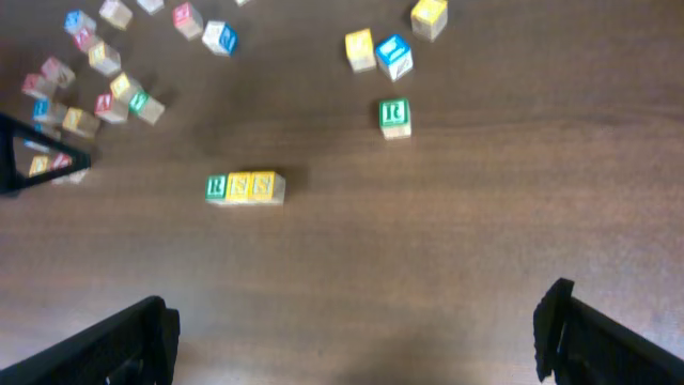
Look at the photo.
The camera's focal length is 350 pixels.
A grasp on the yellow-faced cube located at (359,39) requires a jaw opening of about 3.0 cm.
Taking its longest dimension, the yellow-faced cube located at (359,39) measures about 4.4 cm.
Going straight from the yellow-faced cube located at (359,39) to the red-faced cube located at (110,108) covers 37.8 cm.
